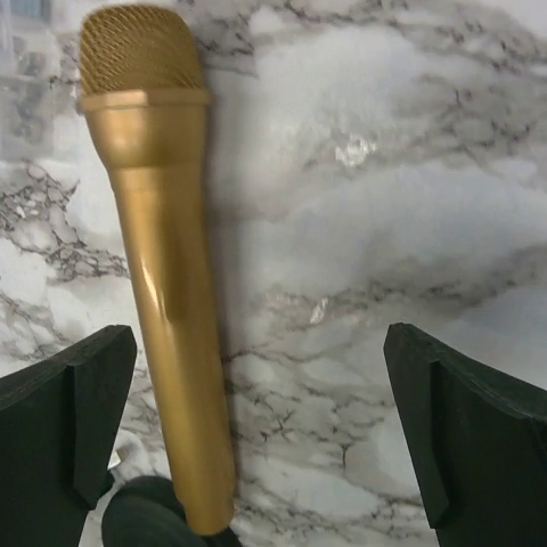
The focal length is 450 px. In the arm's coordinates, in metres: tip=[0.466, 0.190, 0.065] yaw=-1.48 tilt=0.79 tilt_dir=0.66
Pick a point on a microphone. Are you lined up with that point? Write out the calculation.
Microphone: at (158, 262)
Spot straight below the gripper: (315, 300)
Offset right in the picture ≈ -0.054 m
Offset up in the picture ≈ 0.017 m
Picture right, in the arm's axes = (cos(yaw), sin(yaw)) = (cos(-1.48), sin(-1.48)) = (0.091, -0.996)
Picture up, in the arm's axes = (-sin(yaw), cos(yaw)) = (0.996, 0.091)
Move = offset right · picture right + offset up · picture up = -0.054 · (0.091, -0.996) + 0.017 · (0.996, 0.091) = (0.012, 0.055) m
New position = tip + move = (0.466, 0.190) + (0.012, 0.055) = (0.478, 0.245) m
Distance to move = √(0.012² + 0.055²) = 0.056 m
Lined up (within 0.02 m)? 0.056 ≥ 0.02, so no
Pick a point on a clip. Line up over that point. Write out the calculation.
Clip: at (150, 515)
Spot straight below the gripper: (315, 300)
Offset right in the picture ≈ -0.102 m
Offset up in the picture ≈ -0.144 m
Picture right, in the arm's axes = (cos(yaw), sin(yaw)) = (cos(-1.48), sin(-1.48)) = (0.091, -0.996)
Picture up, in the arm's axes = (-sin(yaw), cos(yaw)) = (0.996, 0.091)
Move = offset right · picture right + offset up · picture up = -0.102 · (0.091, -0.996) + (-0.144) · (0.996, 0.091) = (-0.153, 0.088) m
New position = tip + move = (0.466, 0.190) + (-0.153, 0.088) = (0.313, 0.278) m
Distance to move = √((-0.153)² + 0.088²) = 0.177 m
Already lined up (within 0.02 m)? 0.177 ≥ 0.02, so no
